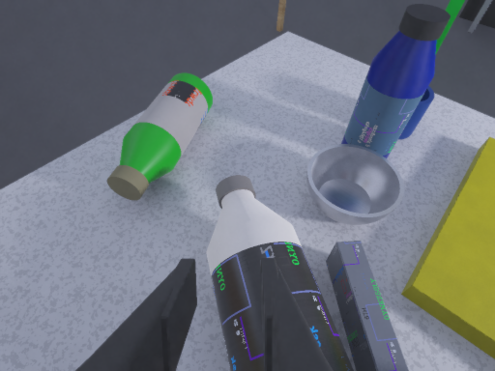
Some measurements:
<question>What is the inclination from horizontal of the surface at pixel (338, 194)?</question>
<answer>0°</answer>
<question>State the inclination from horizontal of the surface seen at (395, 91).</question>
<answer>90°</answer>
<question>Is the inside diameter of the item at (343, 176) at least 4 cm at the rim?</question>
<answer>Yes</answer>
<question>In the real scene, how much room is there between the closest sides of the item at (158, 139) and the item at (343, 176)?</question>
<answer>12 cm</answer>
